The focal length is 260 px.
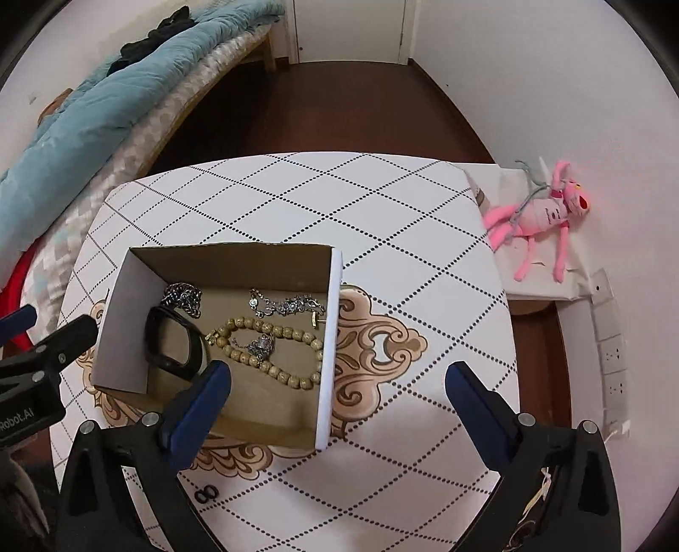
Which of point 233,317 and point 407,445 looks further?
point 233,317

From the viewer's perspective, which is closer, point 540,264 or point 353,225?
point 353,225

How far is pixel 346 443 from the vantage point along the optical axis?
174 millimetres

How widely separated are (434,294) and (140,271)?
26.3cm

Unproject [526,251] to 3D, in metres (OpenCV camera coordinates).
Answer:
(0.488, -0.097, 0.544)

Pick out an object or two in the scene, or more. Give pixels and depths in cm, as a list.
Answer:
- worktop (382,204): 26.4 cm

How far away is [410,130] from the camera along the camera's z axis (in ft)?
3.367

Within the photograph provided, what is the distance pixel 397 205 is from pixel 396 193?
0.058ft

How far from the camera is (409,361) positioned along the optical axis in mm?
200

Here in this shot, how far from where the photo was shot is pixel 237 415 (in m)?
0.181

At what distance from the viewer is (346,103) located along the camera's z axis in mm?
1124

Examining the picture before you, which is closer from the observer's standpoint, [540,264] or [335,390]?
[335,390]

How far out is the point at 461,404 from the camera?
88 mm

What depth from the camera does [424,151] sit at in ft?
3.154

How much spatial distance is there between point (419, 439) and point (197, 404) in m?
0.170

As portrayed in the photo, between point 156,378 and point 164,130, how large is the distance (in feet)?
1.913

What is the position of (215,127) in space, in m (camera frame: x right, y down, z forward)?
(-0.633, -0.839, 1.065)

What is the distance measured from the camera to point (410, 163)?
293 mm
